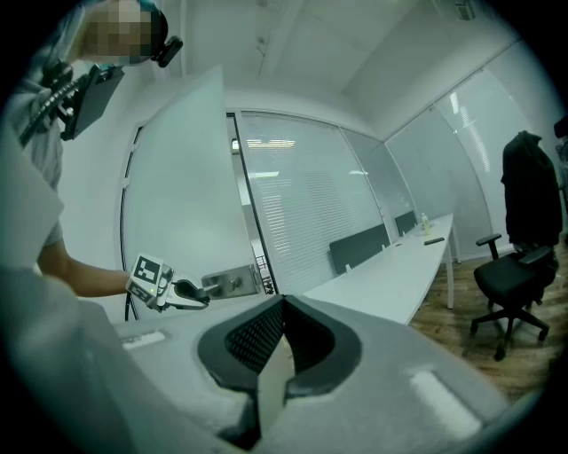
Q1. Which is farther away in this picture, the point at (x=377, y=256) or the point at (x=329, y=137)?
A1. That's the point at (x=329, y=137).

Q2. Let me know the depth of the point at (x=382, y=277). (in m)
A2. The point at (x=382, y=277) sits about 0.59 m away.

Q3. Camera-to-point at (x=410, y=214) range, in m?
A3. Approximately 1.51 m.

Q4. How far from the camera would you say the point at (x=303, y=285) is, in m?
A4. Depth: 0.80 m.

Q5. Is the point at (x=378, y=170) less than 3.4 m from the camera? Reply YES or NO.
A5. YES

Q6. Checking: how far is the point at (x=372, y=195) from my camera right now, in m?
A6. 1.28 m, roughly.

